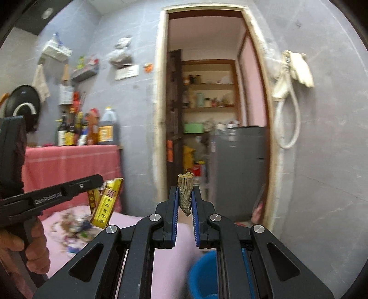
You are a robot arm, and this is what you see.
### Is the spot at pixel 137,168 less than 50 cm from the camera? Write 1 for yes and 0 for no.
0

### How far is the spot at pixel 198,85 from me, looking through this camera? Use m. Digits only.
1.969

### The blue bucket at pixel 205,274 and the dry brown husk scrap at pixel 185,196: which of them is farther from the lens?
blue bucket

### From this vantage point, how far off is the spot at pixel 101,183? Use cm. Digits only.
17.4

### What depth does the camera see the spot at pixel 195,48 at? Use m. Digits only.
1.871

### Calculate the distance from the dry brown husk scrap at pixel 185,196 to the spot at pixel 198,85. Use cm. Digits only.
215.9

